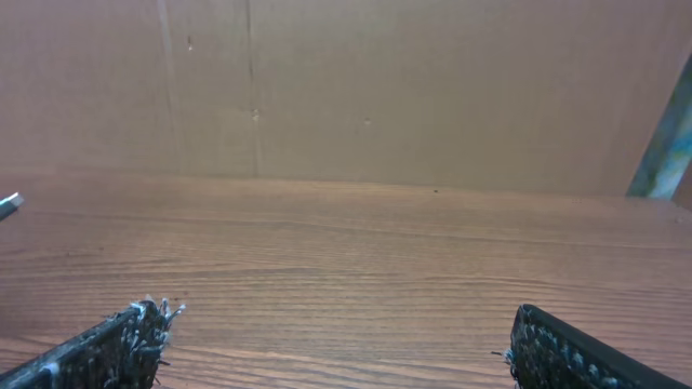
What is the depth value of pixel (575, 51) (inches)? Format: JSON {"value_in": 20.9}
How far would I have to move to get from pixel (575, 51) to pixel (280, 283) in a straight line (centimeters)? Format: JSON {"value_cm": 54.9}
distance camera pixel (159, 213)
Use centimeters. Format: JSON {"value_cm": 51.4}
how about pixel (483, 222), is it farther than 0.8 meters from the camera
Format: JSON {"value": false}
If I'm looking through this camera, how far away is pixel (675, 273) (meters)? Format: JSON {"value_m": 0.417}
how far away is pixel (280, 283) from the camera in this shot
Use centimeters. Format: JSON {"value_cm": 38.3}
